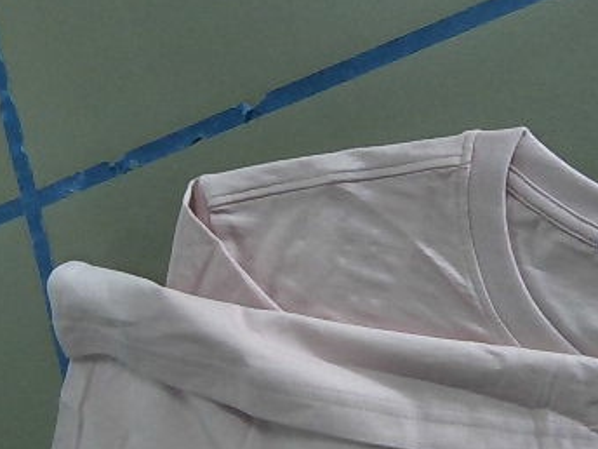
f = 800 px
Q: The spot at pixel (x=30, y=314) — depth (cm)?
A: 41.9
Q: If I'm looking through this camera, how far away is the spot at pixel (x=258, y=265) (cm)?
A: 37.8
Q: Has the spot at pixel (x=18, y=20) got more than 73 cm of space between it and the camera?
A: no
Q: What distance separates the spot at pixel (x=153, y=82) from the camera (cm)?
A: 41.0
